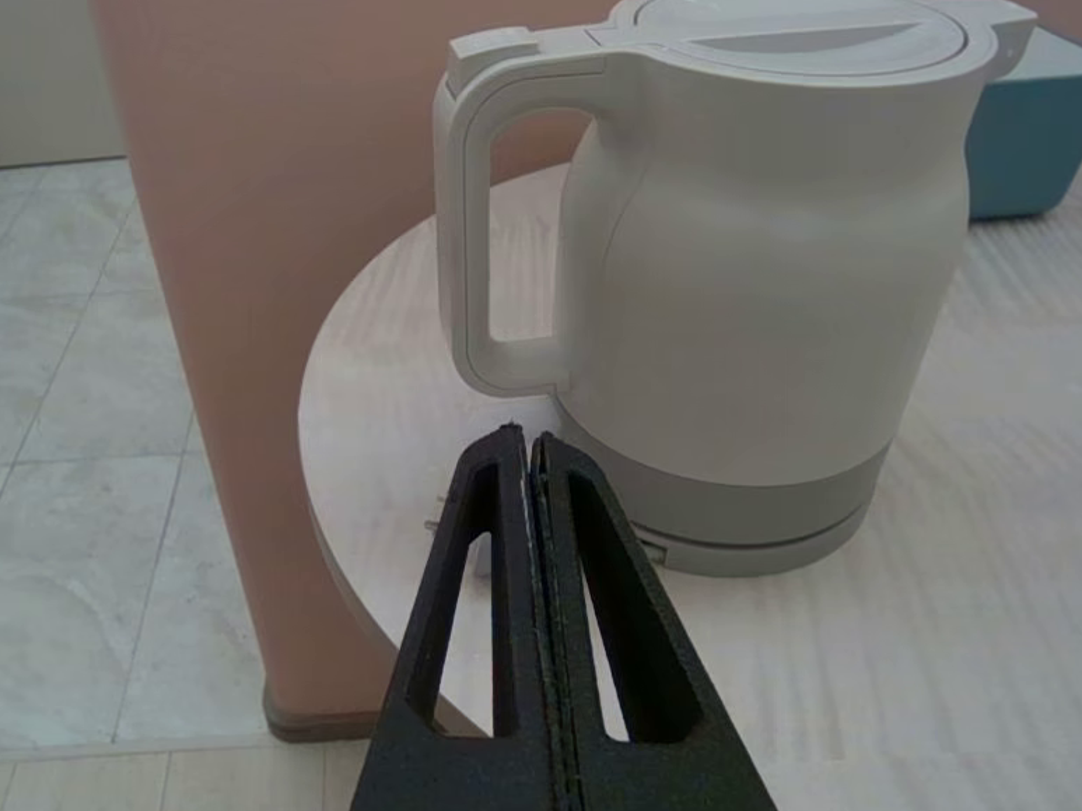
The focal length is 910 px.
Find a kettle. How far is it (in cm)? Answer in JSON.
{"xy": [764, 183], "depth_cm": 26.2}
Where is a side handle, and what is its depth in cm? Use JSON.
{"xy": [522, 69], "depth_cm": 26.8}
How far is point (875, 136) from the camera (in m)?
0.252
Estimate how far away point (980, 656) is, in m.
0.325
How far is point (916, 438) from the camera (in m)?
0.411
